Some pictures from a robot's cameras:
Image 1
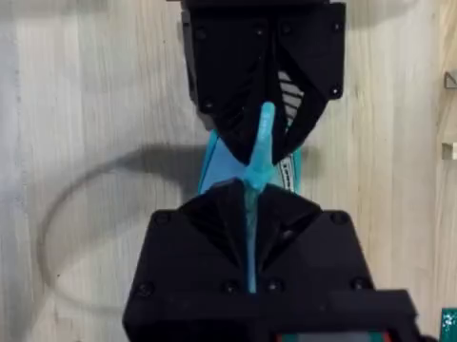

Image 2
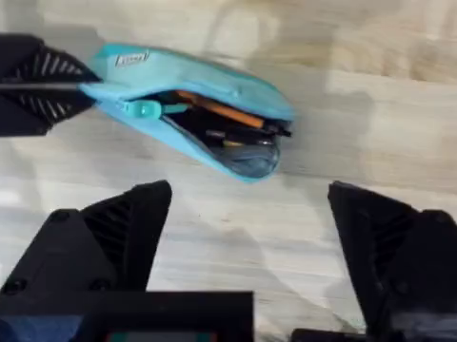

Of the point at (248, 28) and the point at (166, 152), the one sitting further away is the point at (166, 152).
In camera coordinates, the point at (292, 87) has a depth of 40cm.
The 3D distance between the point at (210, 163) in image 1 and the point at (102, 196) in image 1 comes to 9cm.
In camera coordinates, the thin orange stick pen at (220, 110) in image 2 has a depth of 37cm.
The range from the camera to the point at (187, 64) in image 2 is 36cm.
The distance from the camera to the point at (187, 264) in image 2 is 50cm.
